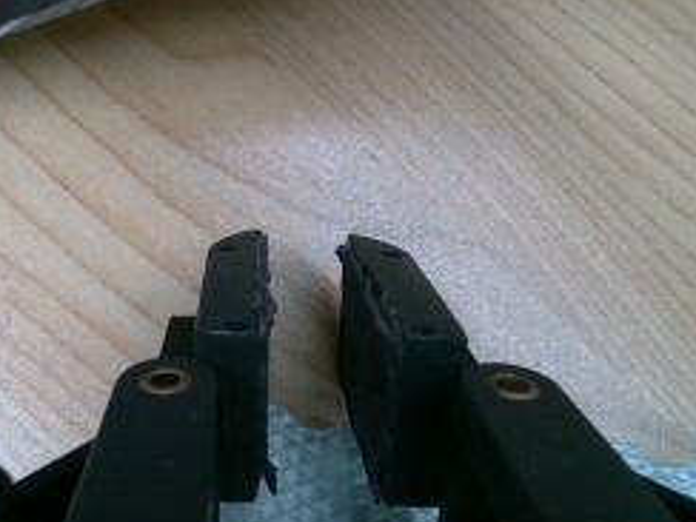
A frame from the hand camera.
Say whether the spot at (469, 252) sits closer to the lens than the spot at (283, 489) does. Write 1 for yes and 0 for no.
0

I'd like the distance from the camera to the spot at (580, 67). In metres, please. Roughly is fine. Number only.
0.13

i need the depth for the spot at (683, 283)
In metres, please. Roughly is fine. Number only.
0.13

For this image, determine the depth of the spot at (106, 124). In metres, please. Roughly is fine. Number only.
0.11

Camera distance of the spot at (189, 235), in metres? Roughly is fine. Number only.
0.11

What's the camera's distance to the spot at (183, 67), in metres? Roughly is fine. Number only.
0.12

